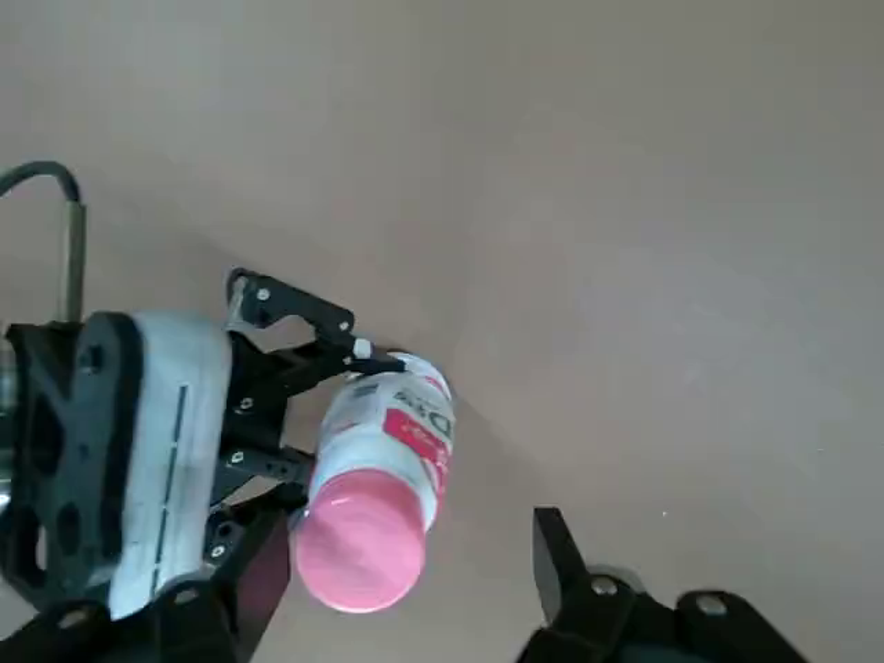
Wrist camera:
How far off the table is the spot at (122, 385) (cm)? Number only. 22
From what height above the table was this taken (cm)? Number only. 35
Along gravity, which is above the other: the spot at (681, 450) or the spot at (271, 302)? spot at (271, 302)
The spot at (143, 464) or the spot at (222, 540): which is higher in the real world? spot at (143, 464)
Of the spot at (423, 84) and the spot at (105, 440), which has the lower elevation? spot at (423, 84)
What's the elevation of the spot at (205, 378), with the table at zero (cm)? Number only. 20
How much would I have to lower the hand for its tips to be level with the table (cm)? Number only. 20
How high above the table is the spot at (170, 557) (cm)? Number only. 20
